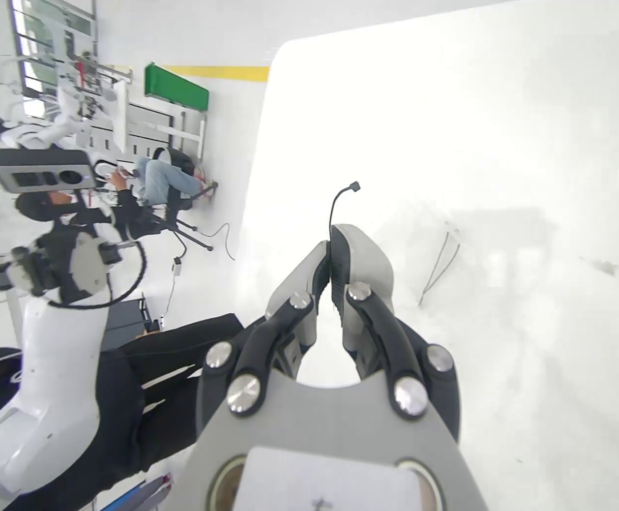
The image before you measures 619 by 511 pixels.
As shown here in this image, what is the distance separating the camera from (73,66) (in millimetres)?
3798

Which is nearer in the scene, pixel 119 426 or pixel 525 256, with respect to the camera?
pixel 525 256

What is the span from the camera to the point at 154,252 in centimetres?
375.0

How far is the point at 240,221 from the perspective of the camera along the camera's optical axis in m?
1.909

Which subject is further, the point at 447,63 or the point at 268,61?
the point at 268,61

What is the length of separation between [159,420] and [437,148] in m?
0.895

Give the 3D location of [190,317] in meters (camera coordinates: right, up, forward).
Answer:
(-1.414, -0.733, 2.852)

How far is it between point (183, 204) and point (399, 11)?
2.156 metres

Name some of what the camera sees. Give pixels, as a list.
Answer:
- zip tie (354, 186)

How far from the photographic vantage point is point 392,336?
0.229ft

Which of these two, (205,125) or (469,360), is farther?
(205,125)

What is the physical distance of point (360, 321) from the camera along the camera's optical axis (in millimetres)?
81

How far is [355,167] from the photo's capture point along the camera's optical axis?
28.5cm

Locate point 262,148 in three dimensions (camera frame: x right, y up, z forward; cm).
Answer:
(-9.3, 21.8, 43.5)

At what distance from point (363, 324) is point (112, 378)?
796 millimetres

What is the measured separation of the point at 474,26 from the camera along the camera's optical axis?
171 mm

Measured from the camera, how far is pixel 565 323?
0.158 meters

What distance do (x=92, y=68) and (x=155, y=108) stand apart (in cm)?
251.4
